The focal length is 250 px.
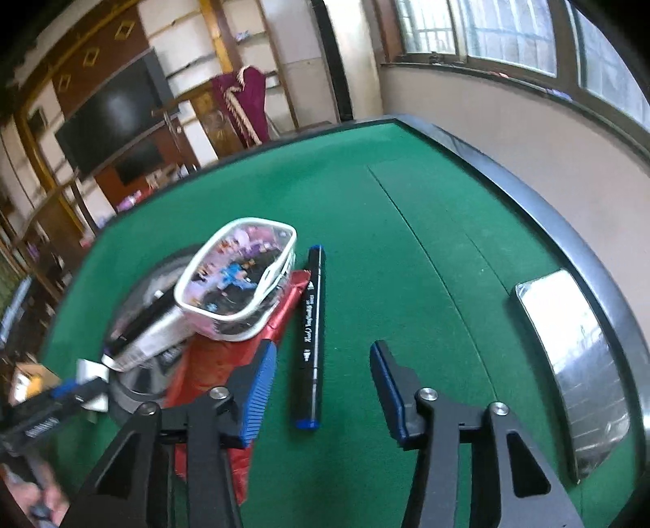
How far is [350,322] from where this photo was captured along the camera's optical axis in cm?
17.6

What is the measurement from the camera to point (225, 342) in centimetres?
15.2

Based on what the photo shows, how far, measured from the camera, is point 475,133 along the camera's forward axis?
0.89 meters

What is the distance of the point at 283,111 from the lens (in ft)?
5.40

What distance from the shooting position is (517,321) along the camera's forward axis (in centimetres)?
13.9

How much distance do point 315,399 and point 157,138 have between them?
2.34 meters

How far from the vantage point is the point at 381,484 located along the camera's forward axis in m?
0.10

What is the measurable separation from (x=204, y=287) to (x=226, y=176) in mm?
366

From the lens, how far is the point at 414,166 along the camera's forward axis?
0.30 meters

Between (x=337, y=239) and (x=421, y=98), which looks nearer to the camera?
(x=337, y=239)

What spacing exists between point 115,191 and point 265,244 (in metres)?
2.60

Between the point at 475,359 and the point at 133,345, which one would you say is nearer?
the point at 475,359

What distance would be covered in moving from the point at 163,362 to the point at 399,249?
235 millimetres

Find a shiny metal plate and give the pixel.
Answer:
[577, 365]

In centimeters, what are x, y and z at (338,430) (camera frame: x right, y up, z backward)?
(1.0, -8.9, -12.9)

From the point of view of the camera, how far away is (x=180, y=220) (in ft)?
1.18

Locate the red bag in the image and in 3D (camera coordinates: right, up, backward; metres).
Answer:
(202,365), at (-0.079, -0.056, -0.147)

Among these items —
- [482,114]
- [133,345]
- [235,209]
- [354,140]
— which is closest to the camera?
[133,345]

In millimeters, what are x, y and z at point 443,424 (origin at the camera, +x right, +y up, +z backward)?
(37, -44, -60)

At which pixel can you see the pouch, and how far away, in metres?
(238, 280), 0.153 metres
